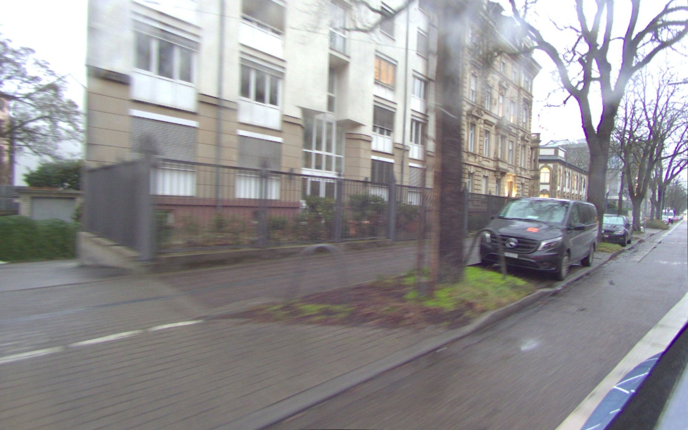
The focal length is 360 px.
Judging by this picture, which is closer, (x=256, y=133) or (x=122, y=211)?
(x=122, y=211)

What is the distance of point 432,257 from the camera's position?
204 inches

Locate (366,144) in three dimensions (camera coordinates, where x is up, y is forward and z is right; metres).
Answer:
(3.51, 19.45, 1.47)

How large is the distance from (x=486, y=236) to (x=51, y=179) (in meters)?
29.8

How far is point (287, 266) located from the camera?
7.30 metres

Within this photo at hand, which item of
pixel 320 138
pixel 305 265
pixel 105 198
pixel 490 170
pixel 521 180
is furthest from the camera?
pixel 521 180

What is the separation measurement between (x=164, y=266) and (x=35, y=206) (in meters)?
21.6

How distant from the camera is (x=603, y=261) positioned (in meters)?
11.0

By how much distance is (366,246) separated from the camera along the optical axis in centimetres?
1058

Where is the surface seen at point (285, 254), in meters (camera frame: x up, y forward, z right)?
(-0.99, 8.48, -1.29)

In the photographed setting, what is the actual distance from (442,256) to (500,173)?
1166 inches

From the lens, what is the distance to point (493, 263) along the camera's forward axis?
9.28 metres

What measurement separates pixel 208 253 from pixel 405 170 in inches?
660

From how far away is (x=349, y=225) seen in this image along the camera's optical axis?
10.9 metres

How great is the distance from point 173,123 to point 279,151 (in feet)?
14.6

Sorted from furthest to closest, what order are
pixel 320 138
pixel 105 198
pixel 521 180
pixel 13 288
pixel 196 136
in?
pixel 521 180, pixel 320 138, pixel 196 136, pixel 105 198, pixel 13 288

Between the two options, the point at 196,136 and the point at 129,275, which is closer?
the point at 129,275

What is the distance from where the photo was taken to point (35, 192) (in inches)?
848

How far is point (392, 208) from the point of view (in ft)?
38.1

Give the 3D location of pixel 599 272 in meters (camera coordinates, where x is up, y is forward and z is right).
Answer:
(-1.54, 9.25, 6.76)

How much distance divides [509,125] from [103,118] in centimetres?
3192

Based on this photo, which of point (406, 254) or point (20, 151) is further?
point (20, 151)

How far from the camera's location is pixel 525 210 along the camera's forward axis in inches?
401
